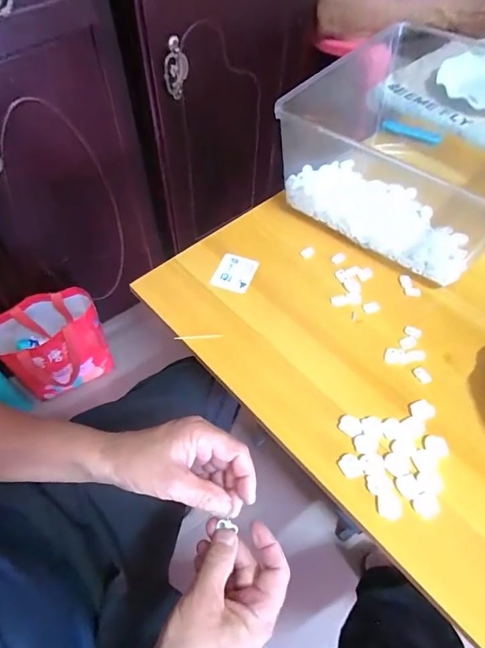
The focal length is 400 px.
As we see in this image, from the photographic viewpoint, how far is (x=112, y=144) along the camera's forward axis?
83.1 centimetres

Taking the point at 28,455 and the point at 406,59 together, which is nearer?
the point at 28,455

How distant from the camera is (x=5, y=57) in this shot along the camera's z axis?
58.8 cm

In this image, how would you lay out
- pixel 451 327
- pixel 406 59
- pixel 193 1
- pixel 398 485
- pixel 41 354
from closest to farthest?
pixel 398 485, pixel 451 327, pixel 193 1, pixel 41 354, pixel 406 59

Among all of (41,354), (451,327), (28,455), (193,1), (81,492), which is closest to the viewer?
(28,455)

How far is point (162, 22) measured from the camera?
0.700 m

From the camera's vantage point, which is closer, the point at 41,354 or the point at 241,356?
the point at 241,356

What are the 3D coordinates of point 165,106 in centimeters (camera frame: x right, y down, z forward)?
(-15.9, -41.6, 82.7)

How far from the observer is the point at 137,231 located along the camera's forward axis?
39.40 inches

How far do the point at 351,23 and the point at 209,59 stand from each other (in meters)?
0.398

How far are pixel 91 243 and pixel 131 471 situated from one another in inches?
26.87

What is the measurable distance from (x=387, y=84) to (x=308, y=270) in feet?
1.637

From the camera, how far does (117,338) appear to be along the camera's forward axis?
1.142m

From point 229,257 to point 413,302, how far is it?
0.802 ft

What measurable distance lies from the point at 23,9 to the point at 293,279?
516 millimetres

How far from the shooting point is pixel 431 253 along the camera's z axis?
1.784 ft

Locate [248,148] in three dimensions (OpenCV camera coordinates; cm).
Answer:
(0.4, -37.9, 94.1)

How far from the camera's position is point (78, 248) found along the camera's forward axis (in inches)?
34.17

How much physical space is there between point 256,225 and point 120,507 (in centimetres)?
42.5

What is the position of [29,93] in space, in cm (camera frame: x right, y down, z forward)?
(-33.5, -34.9, 63.6)

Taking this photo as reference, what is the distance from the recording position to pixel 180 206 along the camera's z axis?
3.273ft

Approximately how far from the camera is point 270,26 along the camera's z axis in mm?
890

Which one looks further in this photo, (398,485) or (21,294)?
(21,294)
